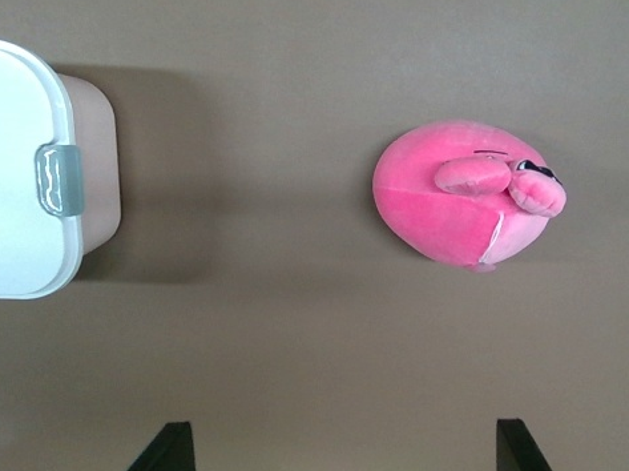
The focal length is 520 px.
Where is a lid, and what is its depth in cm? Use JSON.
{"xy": [17, 186], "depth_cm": 46.2}
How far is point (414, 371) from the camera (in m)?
0.659
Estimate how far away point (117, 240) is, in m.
0.626
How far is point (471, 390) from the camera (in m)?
0.663
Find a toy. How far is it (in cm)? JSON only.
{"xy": [466, 193], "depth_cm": 44.2}
